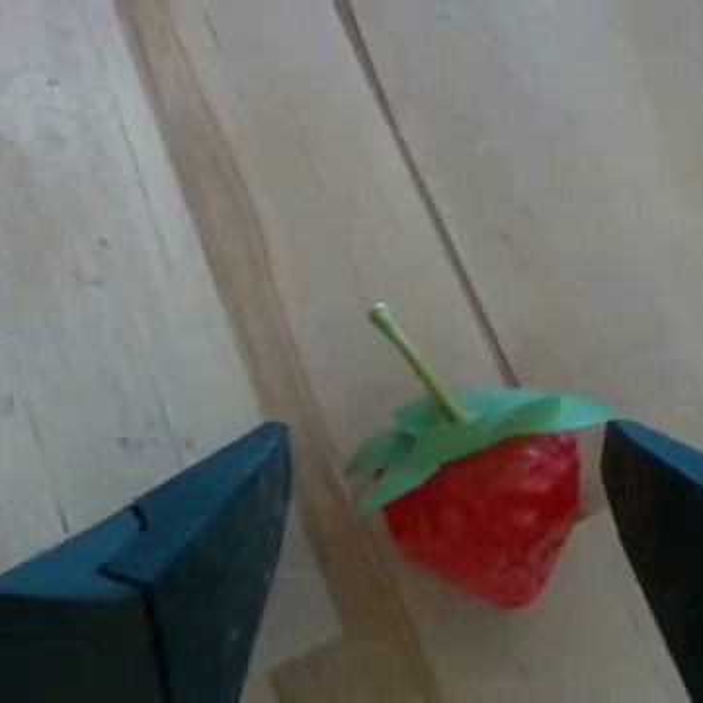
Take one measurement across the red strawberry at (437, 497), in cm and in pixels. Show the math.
Physical span ≈ 3.0 cm
Edge pixels: (410, 558), (486, 389)
Span in the image = √((486 - 410)² + (558 - 389)²) = 185 px
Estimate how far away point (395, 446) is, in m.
0.105
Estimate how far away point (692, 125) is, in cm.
14.2
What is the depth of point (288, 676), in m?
0.101
